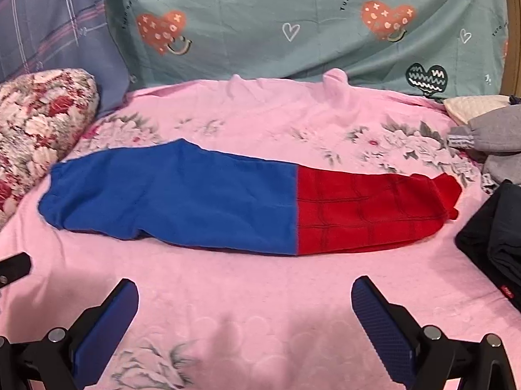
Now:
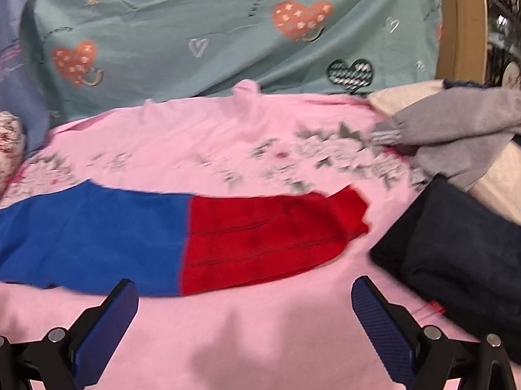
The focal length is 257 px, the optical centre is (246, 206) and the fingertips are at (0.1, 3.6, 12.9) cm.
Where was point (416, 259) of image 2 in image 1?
[498, 242]
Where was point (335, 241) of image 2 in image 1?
[435, 219]
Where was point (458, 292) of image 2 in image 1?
out of view
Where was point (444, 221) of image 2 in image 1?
[516, 217]
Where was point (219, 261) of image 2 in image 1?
[330, 227]
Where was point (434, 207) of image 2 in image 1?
[506, 205]
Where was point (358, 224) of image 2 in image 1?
[451, 209]
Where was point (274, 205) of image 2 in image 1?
[379, 182]
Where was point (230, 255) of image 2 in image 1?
[340, 222]
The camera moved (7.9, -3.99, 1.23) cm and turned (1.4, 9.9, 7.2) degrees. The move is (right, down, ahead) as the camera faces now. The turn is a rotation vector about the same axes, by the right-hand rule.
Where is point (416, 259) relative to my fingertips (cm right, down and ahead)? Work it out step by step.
Match in image 1: (498, 242)
Lens distortion: too large to triangulate
Depth by eye ~ 20.1 cm
Right of the camera ~ 16.1 cm
Down from the camera ~ 5.0 cm
From the fingertips = (right, down, depth) - fingertips = (16.1, 5.0, 20.1) - (0.1, 3.6, 12.9) = (16.0, 1.4, 7.2) cm
If I closed now, would that point be between the fingertips? no
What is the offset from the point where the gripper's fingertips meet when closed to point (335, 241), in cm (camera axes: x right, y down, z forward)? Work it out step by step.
Match in image 1: (435, 219)
Lens distortion: too large to triangulate
Depth by eye ~ 25.7 cm
Right of the camera ~ 9.4 cm
Down from the camera ~ 3.6 cm
From the fingertips = (right, down, depth) - fingertips = (9.4, 3.6, 25.7) - (0.1, 3.6, 12.9) = (9.3, 0.0, 12.8) cm
If I closed now, would that point be between the fingertips? no
